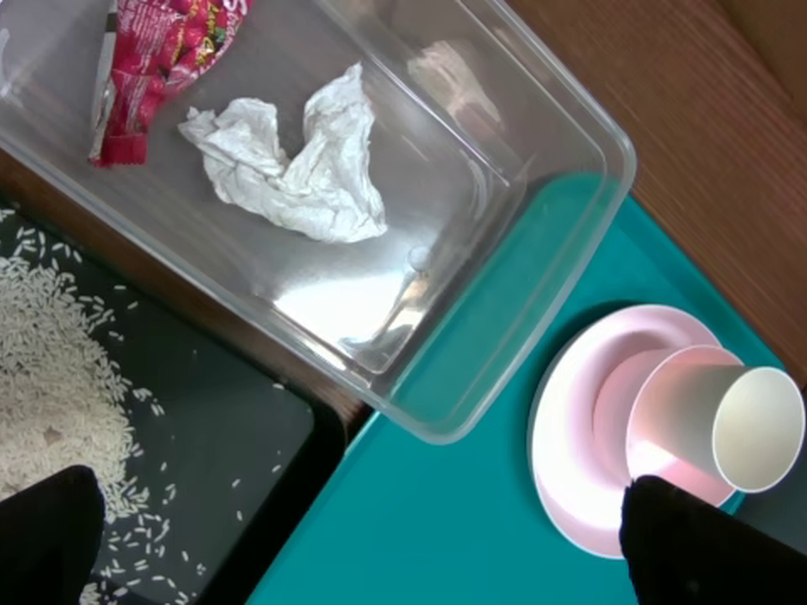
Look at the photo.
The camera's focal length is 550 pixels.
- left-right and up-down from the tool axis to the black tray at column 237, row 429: Left by 7.7 cm; down by 14.0 cm.
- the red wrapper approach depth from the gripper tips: 23.9 cm.
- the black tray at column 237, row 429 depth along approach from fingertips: 19.1 cm.
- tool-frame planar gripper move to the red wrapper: Left by 10.0 cm; up by 7.3 cm.
